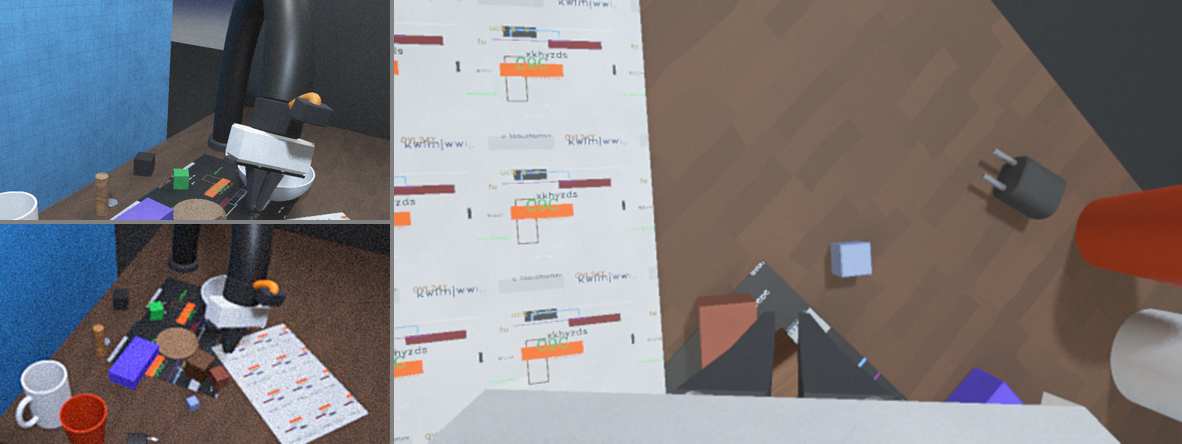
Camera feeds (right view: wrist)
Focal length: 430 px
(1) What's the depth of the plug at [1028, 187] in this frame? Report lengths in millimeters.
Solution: Around 283 mm.
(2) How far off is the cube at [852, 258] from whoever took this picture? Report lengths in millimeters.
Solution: The camera is 260 mm from the cube at [852, 258].
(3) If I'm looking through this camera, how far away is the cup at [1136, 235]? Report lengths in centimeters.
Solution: Roughly 27.6 cm.
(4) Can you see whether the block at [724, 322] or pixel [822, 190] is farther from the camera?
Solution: That's pixel [822, 190].
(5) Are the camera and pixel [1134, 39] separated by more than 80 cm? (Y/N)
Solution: Y
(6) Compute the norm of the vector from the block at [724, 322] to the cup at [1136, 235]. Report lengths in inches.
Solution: roughly 10.5 in
